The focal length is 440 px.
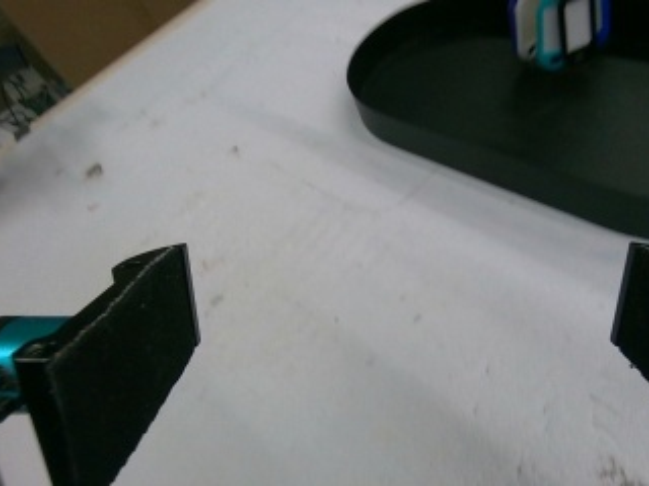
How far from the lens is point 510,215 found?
239 millimetres

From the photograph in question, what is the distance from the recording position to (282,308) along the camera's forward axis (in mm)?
258

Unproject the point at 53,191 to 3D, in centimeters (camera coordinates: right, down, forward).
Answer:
(-25.7, -4.9, 43.8)

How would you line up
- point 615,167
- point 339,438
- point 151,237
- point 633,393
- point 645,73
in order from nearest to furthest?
point 633,393 → point 339,438 → point 615,167 → point 645,73 → point 151,237

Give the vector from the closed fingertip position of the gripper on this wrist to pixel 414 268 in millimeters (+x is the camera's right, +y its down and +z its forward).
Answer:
(33, 8, 131)

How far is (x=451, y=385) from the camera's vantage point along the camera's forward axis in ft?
0.650

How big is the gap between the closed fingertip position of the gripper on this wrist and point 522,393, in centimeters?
11.7

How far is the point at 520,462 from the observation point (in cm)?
17.1

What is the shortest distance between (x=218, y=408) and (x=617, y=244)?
22.0cm

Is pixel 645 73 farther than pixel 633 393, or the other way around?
pixel 645 73

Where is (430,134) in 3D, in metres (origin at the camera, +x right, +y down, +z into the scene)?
(0.065, -0.066, 0.263)

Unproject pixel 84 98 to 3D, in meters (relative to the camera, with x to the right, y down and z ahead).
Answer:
(-0.287, -0.174, 0.549)

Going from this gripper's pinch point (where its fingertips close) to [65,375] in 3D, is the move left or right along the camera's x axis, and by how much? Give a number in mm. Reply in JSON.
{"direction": "left", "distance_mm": 51}

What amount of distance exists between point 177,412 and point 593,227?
0.788 ft

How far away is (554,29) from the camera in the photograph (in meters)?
0.268

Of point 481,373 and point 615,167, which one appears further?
point 615,167

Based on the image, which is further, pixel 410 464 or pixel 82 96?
pixel 82 96

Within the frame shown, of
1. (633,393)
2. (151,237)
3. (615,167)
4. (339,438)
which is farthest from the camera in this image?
(151,237)

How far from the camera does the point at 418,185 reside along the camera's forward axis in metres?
0.275

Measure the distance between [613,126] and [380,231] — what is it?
15.2 cm

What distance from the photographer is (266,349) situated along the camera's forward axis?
0.806 feet

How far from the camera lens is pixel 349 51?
39.8cm

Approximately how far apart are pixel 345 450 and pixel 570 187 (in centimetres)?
16.8

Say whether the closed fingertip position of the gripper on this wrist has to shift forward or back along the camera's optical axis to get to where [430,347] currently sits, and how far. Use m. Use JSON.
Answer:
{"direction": "forward", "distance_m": 0.101}

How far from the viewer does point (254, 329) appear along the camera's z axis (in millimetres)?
256

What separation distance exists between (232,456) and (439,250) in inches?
5.90

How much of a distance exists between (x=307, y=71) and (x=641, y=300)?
36.9 cm
